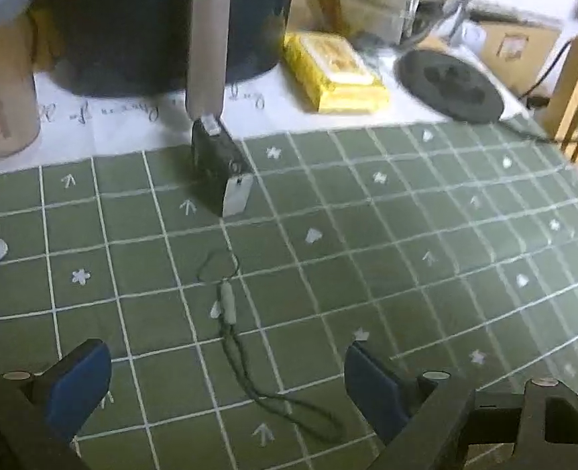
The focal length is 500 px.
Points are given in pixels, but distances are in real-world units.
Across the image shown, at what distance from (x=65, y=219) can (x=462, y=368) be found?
34.7 centimetres

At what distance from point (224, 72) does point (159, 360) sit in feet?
0.80

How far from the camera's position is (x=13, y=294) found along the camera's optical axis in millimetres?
328

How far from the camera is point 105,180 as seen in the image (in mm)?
413

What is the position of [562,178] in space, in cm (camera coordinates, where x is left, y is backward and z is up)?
(-35.7, -57.2, 7.2)

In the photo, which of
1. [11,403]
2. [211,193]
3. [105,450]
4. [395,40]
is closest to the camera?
[11,403]

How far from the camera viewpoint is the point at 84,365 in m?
0.11

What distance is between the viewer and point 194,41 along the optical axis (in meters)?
0.38

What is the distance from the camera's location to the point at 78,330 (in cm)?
32.6

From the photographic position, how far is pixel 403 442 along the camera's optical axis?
0.249 feet

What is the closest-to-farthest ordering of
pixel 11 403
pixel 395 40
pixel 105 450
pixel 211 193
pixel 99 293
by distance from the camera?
pixel 11 403 → pixel 105 450 → pixel 99 293 → pixel 211 193 → pixel 395 40

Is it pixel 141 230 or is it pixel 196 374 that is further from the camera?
pixel 141 230

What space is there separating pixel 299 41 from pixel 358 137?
0.14 m

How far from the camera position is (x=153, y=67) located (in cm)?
45.0

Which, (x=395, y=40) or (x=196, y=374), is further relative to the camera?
(x=395, y=40)

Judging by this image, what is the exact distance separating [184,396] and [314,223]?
7.45 inches

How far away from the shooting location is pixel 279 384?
1.117ft

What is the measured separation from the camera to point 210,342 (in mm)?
347

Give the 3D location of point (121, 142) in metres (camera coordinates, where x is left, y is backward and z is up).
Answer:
(0.156, -0.443, 0.087)

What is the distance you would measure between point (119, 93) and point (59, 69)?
7.3 centimetres

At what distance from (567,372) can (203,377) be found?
33.0cm

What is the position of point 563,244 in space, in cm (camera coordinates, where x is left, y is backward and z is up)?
(-31.0, -49.9, -1.1)

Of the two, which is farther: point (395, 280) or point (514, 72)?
point (514, 72)
